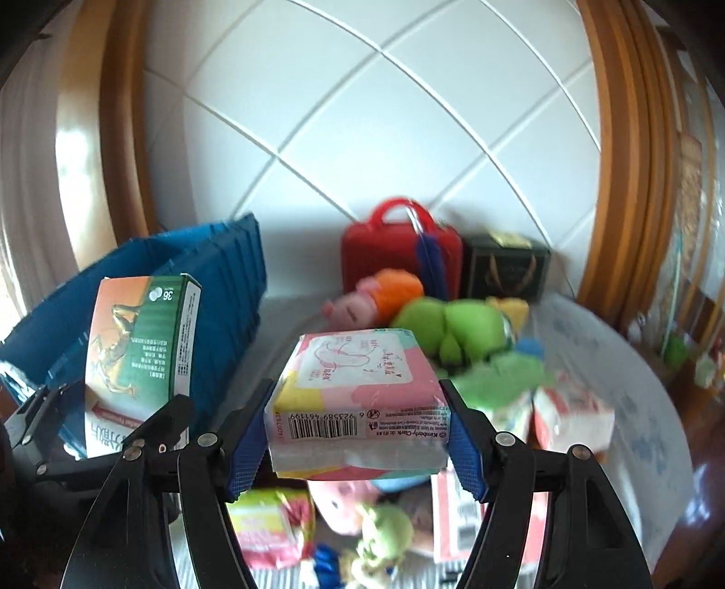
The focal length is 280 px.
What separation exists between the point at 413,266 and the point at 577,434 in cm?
48.7

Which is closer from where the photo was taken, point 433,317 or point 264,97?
point 433,317

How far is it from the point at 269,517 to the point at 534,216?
992 millimetres

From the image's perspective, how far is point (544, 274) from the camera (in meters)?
0.701

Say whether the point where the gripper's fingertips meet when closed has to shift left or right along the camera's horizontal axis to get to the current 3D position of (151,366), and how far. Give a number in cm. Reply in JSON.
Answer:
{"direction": "left", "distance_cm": 11.0}

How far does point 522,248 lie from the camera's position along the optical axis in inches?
26.37

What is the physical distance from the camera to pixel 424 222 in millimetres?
610

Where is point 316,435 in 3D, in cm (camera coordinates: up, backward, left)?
(-4.5, -9.1, 1.5)

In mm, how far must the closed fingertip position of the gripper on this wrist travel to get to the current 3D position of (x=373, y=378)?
27

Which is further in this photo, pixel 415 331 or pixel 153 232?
pixel 153 232

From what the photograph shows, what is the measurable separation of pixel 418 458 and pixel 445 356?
1.182 feet

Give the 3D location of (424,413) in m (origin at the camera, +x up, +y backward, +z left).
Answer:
(-0.037, -0.091, -0.023)

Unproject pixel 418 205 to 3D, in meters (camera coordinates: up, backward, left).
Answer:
(0.239, -0.607, -0.138)

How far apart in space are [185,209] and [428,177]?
0.740 m

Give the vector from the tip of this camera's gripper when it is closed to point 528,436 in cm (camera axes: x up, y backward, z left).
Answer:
(-11.2, -12.7, -19.7)

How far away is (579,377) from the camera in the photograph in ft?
1.534

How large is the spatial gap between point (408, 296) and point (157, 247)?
0.673 metres

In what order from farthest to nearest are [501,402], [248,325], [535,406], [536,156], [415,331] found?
1. [536,156]
2. [248,325]
3. [415,331]
4. [535,406]
5. [501,402]

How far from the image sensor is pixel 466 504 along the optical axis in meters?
0.228

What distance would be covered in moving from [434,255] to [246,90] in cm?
68.1

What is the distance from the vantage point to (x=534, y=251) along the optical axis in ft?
2.195

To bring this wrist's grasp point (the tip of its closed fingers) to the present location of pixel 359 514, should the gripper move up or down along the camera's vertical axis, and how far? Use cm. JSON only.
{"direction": "down", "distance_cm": 19.8}

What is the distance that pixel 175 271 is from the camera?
31.6 cm

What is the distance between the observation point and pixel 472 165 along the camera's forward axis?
0.666m

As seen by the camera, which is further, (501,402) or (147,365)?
(501,402)

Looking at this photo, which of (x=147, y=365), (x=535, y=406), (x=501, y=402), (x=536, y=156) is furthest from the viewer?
(x=536, y=156)

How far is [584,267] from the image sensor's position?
0.767 m
